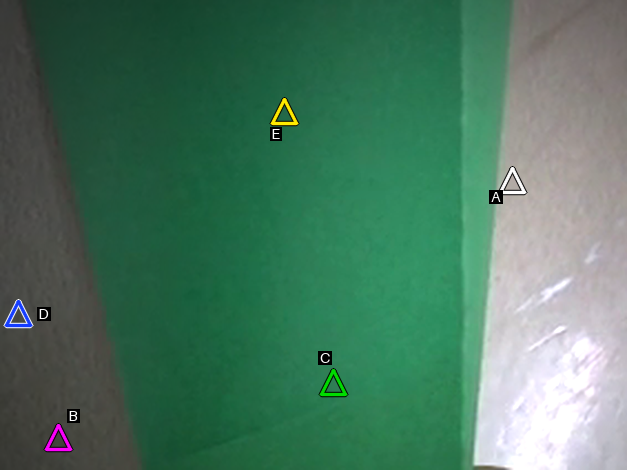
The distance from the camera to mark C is 0.124 meters.
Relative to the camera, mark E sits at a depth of 0.129 meters.
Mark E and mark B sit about 0.053 meters from each other.
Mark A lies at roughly 0.138 meters from the camera.
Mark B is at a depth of 0.114 meters.
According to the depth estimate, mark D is 0.115 meters from the camera.
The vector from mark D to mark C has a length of 0.042 meters.
